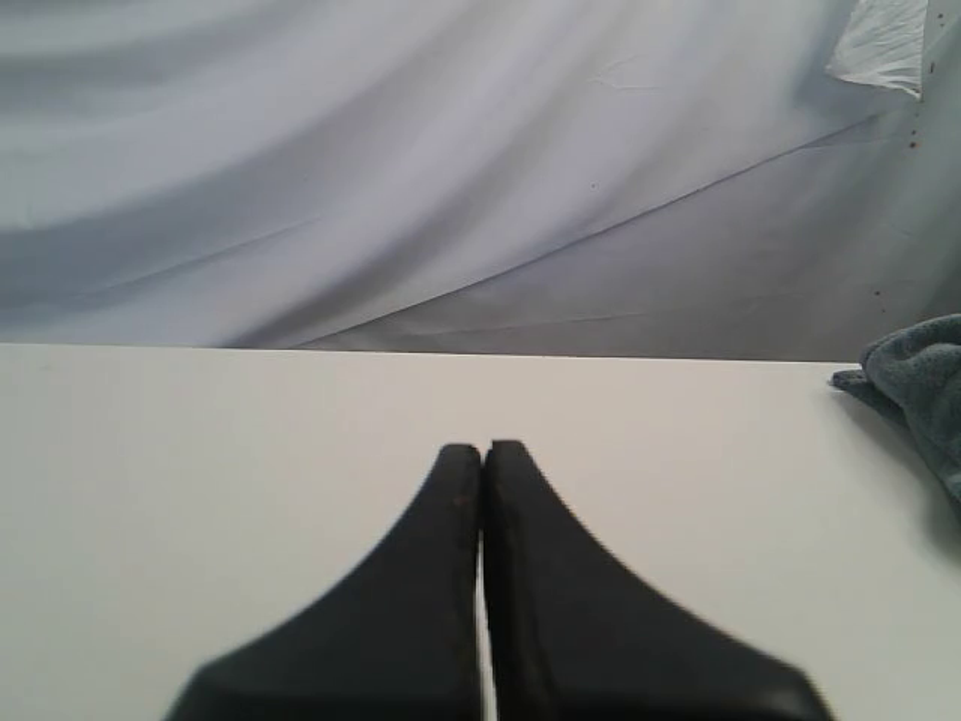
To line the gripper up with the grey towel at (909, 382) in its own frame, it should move 7.8 in to the right and 2.9 in down.
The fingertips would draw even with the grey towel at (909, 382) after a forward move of 8.4 in.
